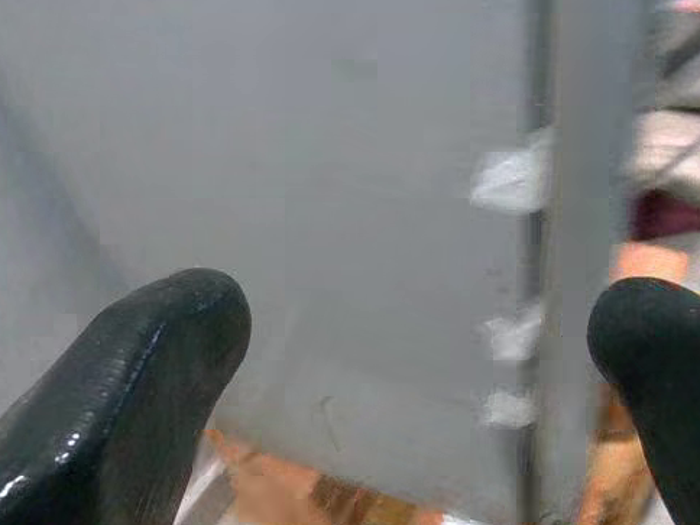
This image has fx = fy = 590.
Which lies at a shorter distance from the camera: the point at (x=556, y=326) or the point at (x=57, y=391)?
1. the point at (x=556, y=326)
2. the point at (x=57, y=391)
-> 2
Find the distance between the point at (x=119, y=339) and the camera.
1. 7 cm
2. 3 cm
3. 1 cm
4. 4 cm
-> 1
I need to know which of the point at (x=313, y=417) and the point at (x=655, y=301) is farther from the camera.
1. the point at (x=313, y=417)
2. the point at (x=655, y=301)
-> 1
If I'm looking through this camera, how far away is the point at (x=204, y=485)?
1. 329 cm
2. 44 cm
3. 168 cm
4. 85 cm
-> 4
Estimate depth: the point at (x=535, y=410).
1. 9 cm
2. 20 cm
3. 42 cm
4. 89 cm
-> 3
